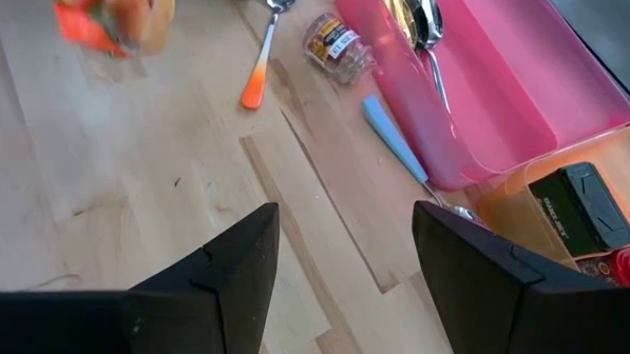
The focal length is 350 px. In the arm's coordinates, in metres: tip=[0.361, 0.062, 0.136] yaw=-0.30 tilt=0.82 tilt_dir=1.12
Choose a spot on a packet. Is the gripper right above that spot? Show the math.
Packet: pixel (115, 5)
Where the gripper would land: (302, 278)
Gap right in the picture ≈ -0.097 m
Gap up in the picture ≈ 0.089 m
Picture right, in the arm's axes = (cos(yaw), sin(yaw)) = (cos(-0.30), sin(-0.30)) = (0.955, -0.296)
Picture up, in the arm's axes = (-sin(yaw), cos(yaw)) = (0.296, 0.955)
Move = gap right × picture right + gap up × picture up = -0.097 × (0.955, -0.296) + 0.089 × (0.296, 0.955) = (-0.066, 0.114) m
New position = tip + move = (0.361, 0.062) + (-0.066, 0.114) = (0.295, 0.176) m
Distance to move = √((-0.066)² + 0.114²) = 0.132 m
Lined up (within 0.02 m)? 0.132 ≥ 0.02, so no
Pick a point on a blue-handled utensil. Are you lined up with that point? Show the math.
Blue-handled utensil: pixel (392, 142)
Where the gripper would land: (302, 278)
Gap right in the picture ≈ 0.073 m
Gap up in the picture ≈ 0.112 m
Picture right, in the arm's axes = (cos(yaw), sin(yaw)) = (cos(-0.30), sin(-0.30)) = (0.955, -0.296)
Picture up, in the arm's axes = (-sin(yaw), cos(yaw)) = (0.296, 0.955)
Move = gap right × picture right + gap up × picture up = 0.073 × (0.955, -0.296) + 0.112 × (0.296, 0.955) = (0.103, 0.085) m
New position = tip + move = (0.361, 0.062) + (0.103, 0.085) = (0.464, 0.147) m
Distance to move = √(0.103² + 0.085²) = 0.134 m
Lined up (within 0.02 m)? 0.134 ≥ 0.02, so no
